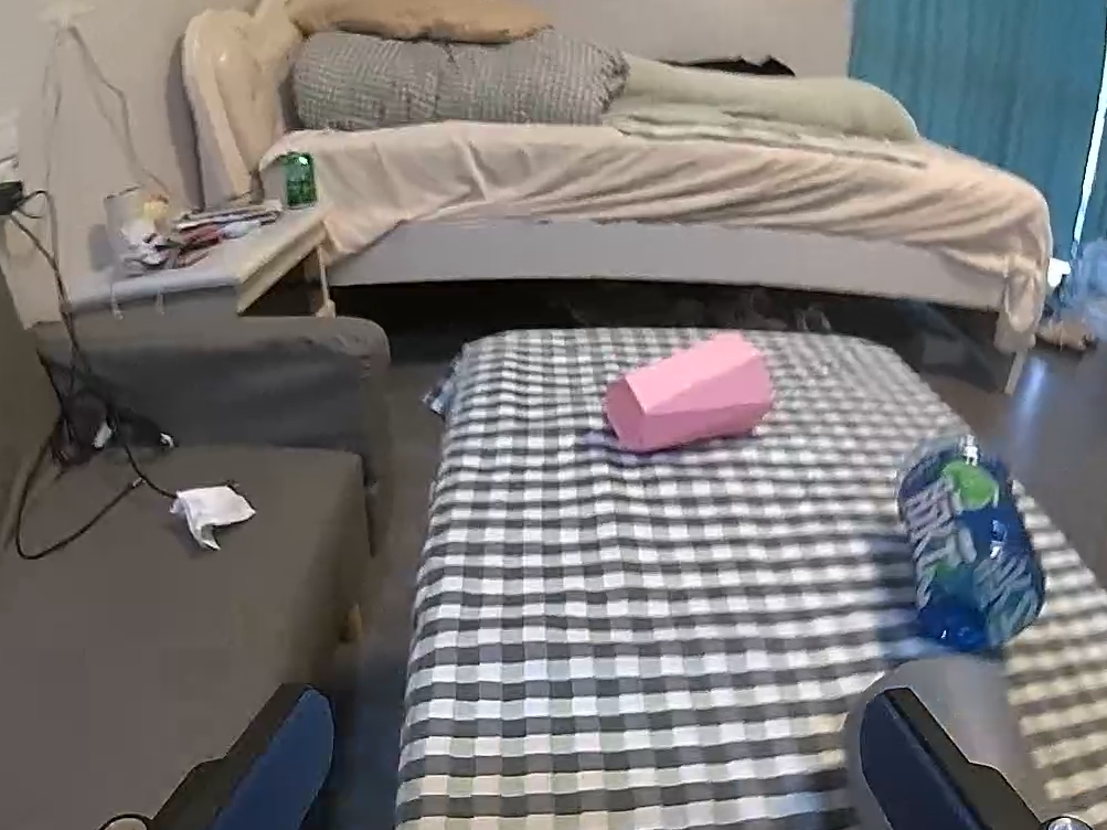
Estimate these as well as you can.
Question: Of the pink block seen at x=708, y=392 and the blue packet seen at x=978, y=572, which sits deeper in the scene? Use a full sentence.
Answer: Ranking the pink block seen at x=708, y=392 and the blue packet seen at x=978, y=572 by depth, the farther comes out as the pink block.

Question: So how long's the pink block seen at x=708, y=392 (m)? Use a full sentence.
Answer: The object referred to as the pink block seen at x=708, y=392 is roughly 0.108 meters long.

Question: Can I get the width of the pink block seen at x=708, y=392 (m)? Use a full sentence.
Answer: The width across the pink block seen at x=708, y=392 works out to 0.058 meters.

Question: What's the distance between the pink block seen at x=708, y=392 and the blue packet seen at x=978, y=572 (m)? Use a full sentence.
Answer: The distance separating the pink block seen at x=708, y=392 and the blue packet seen at x=978, y=572 is roughly 0.204 meters.

